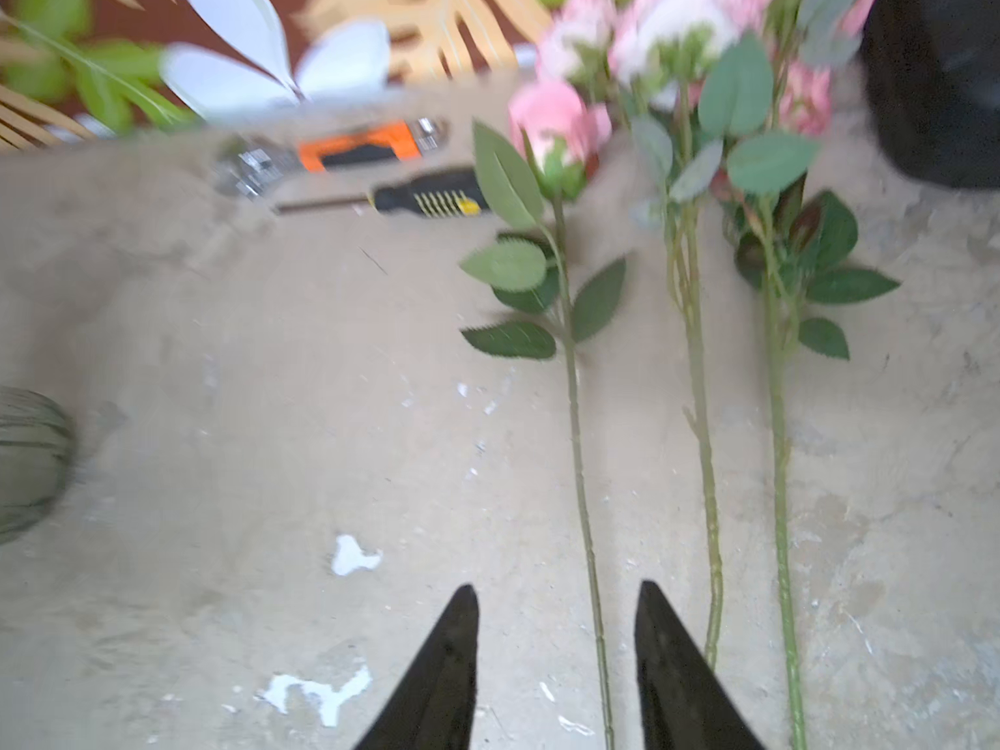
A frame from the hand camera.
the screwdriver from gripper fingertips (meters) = 0.262
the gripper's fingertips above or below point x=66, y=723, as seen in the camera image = above
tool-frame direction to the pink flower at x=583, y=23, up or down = up
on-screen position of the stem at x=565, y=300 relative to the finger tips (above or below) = above
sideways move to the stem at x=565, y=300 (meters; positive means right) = +0.006
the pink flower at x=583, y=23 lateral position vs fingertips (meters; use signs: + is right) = +0.016
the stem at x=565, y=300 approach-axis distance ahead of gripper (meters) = 0.179
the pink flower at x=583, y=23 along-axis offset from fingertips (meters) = 0.264
